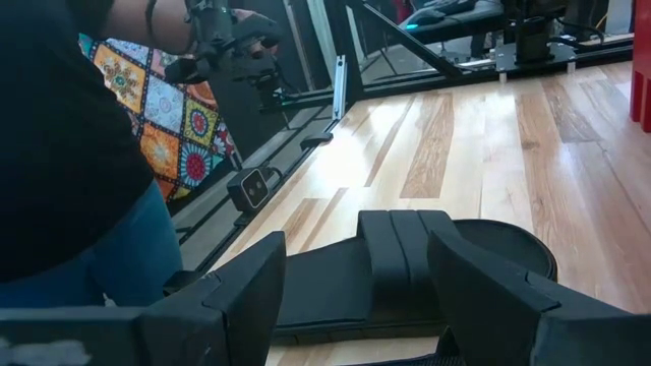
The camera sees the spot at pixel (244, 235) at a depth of 41.1 centimetres.
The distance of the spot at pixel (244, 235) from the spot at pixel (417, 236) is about 24.0 centimetres.
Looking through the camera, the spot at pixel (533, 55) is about 61.4 centimetres away.
